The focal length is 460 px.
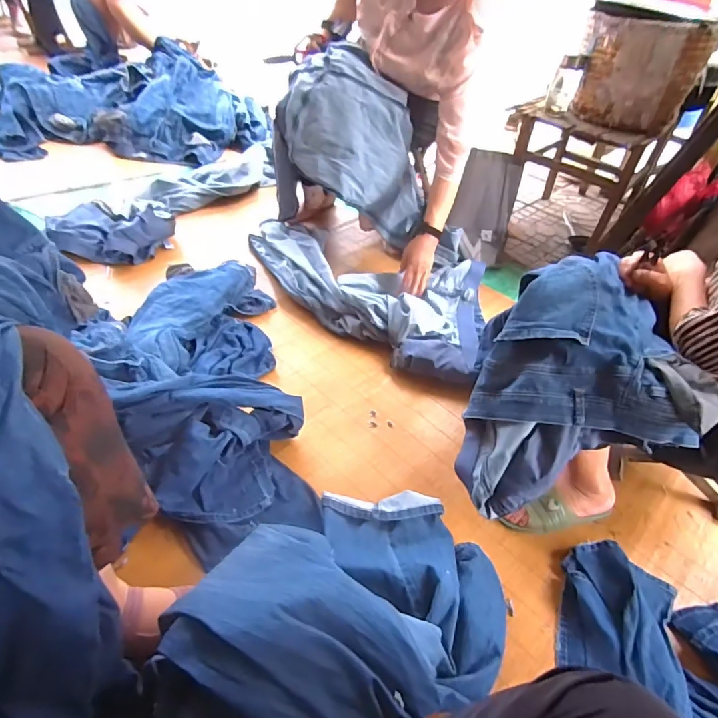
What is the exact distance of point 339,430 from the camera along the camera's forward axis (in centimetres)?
97.1

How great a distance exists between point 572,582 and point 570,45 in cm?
146.6

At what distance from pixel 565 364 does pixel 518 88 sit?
115.3cm

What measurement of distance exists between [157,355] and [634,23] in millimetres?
1377

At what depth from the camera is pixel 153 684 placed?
0.575 metres

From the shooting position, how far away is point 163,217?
1.423 meters

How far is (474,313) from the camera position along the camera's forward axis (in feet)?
4.212

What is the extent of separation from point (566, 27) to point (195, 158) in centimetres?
132.3

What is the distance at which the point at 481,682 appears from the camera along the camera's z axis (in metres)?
0.580

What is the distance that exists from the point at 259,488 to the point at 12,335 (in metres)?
0.471

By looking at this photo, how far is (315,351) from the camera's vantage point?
115.0 centimetres

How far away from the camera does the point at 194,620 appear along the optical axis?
0.521 metres

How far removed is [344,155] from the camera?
126.7cm

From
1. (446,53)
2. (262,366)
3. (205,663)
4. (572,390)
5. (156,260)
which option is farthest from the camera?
(156,260)

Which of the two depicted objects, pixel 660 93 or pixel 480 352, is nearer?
pixel 480 352

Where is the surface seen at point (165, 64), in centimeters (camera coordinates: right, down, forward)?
(-81.3, -123.9, 209.2)

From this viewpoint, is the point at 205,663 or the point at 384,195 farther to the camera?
the point at 384,195

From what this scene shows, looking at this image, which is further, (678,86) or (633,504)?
(678,86)

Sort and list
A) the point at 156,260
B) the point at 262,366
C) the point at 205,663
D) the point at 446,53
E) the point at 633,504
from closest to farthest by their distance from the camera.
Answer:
the point at 205,663
the point at 633,504
the point at 262,366
the point at 446,53
the point at 156,260

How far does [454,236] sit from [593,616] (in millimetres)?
1079

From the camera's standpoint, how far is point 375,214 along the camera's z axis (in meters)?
1.409

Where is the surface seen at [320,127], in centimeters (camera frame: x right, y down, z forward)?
(-9.4, -58.4, 122.3)

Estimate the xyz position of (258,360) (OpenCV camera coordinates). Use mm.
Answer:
(-233, 8, 1093)
